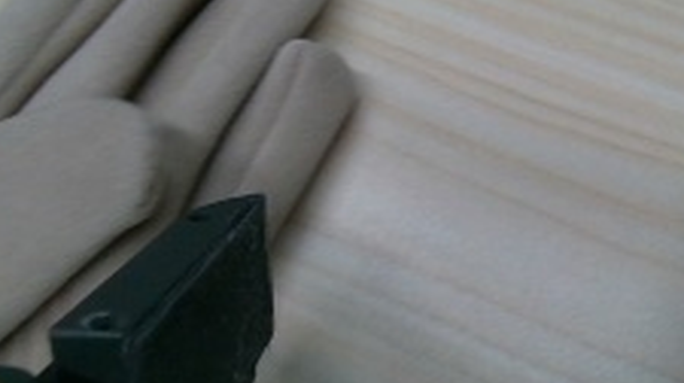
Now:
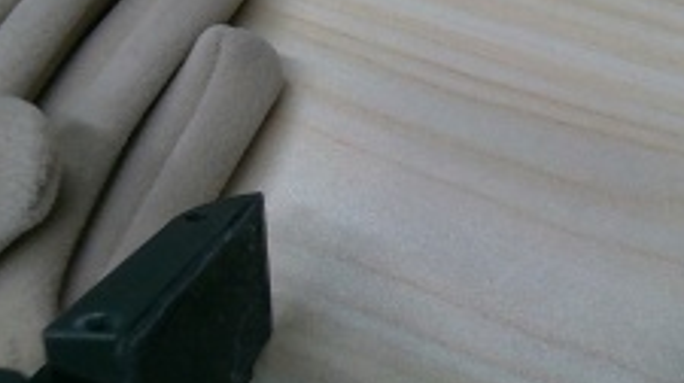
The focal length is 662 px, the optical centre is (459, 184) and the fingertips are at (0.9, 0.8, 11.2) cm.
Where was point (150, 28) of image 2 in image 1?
[235, 40]
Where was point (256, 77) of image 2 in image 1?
[333, 90]
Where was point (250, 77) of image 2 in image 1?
[328, 90]
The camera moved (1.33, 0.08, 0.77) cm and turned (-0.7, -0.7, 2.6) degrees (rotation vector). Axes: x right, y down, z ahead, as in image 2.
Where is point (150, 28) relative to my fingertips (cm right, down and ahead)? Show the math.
Match in image 1: (235, 40)
Lens distortion: small
With the camera's turn undone = (235, 40) rotated by (0.7, 0.7, -2.6) degrees = (237, 42)
Shift in x = 237 - 150 = 87 px
Pixels from centre = 237 - 459 = -222 px
Depth = (focal length · move right - pixels from centre · move ahead) / shift = (662 · 1.33 - (-222) · 0.77) / 87 = (880.46 - (-170.94)) / 87 = 1051.4 / 87 = 12.1 cm
Right of the camera = (x - centre x) · depth / focal length = (150 - 459) · 12.1 / 662 = -5.6 cm
Down from the camera = (y - centre y) · depth / focal length = (28 - 184) · 12.1 / 662 = -2.9 cm
From the fingertips = (right, down, depth) - fingertips = (-5.6, -2.9, 12.1) - (0.9, 0.8, 11.2) = (-6.5, -3.7, 0.9) cm
If I closed now, would that point be between the fingertips? no
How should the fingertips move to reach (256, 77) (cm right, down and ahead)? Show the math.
Match in image 1: (333, 90)
Lens distortion: small
With the camera's turn undone = (333, 90) rotated by (0.7, 0.7, -2.6) degrees = (337, 88)
Shift in x = 337 - 256 = 81 px
Pixels from centre = 337 - 459 = -122 px
Depth = (focal length · move right - pixels from centre · move ahead) / shift = (662 · 1.33 - (-122) · 0.77) / 81 = (880.46 - (-93.94)) / 81 = 974.4 / 81 = 12.0 cm
Right of the camera = (x - centre x) · depth / focal length = (256 - 459) · 12.0 / 662 = -3.7 cm
Down from the camera = (y - centre y) · depth / focal length = (77 - 184) · 12.0 / 662 = -1.9 cm
From the fingertips = (right, down, depth) - fingertips = (-3.7, -1.9, 12.0) - (0.9, 0.8, 11.2) = (-4.6, -2.7, 0.8) cm
If I closed now, would that point be between the fingertips? no
